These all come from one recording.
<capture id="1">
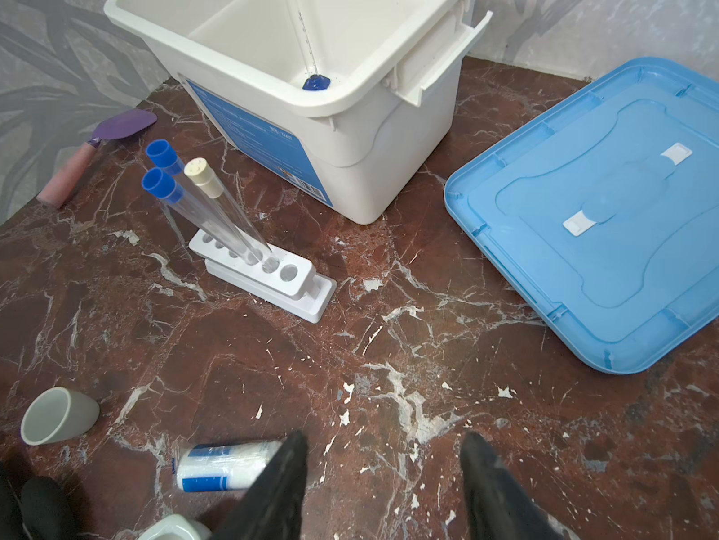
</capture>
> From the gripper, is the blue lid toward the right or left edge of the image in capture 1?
left
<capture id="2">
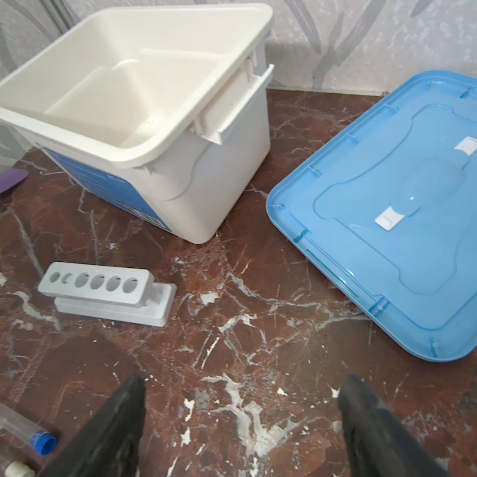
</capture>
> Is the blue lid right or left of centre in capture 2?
right
